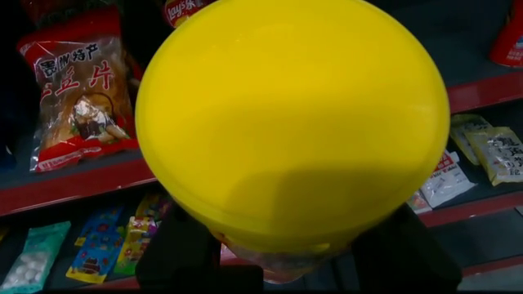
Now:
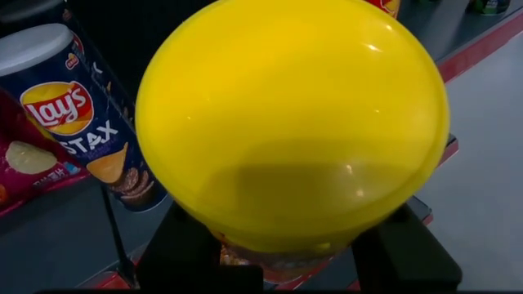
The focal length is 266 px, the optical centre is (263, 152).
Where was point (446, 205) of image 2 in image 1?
out of view
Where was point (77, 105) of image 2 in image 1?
out of view
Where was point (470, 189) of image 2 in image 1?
out of view
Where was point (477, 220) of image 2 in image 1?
out of view
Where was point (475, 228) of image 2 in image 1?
out of view
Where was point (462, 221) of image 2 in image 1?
out of view
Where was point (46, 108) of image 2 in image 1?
out of view
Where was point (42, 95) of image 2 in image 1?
out of view
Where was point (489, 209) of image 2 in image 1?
out of view
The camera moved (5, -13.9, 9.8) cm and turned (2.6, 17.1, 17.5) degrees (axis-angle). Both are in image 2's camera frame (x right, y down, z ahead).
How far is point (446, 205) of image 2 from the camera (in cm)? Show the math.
Same point in image 1: out of view, so can't triangulate
Depth by eye ≈ 122.6 cm
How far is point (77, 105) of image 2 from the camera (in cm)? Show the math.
Same point in image 1: out of view, so can't triangulate
Depth by eye ≈ 21.3 cm
